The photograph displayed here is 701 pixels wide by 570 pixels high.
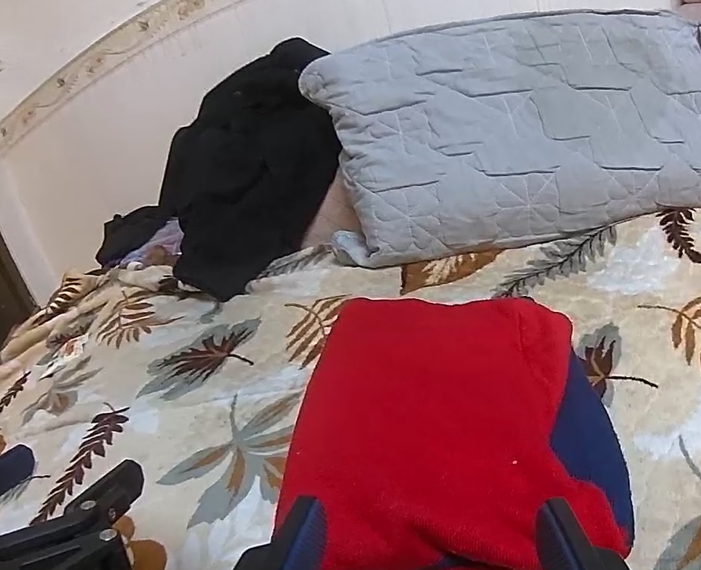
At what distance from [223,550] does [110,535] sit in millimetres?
177

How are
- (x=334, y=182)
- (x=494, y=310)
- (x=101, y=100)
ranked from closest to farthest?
(x=494, y=310)
(x=334, y=182)
(x=101, y=100)

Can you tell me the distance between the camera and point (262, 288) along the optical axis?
63.8 centimetres

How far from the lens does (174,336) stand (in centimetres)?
60.4

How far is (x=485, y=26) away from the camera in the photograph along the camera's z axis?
573mm

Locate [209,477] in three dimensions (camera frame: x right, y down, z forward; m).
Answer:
(-0.122, 0.152, 0.353)

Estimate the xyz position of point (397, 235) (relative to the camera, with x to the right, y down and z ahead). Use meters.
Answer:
(0.053, -0.058, 0.539)

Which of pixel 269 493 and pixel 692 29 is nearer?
pixel 269 493

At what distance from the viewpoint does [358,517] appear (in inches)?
8.57

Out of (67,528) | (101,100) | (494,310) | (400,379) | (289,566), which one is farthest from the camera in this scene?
(101,100)

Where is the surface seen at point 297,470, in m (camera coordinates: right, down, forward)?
(-0.035, 0.110, 0.267)

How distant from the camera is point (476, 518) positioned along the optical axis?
0.194 meters

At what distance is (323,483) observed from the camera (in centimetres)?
24.5

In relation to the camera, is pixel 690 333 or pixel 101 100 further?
pixel 101 100

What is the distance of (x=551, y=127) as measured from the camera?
516mm

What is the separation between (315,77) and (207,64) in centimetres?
45.1

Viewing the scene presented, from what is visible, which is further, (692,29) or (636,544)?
(692,29)

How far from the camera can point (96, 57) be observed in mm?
961

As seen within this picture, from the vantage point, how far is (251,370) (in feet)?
1.569

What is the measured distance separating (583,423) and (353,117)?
483 mm

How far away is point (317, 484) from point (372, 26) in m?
0.895

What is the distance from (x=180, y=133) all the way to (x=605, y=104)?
797mm

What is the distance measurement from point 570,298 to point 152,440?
43.3 cm
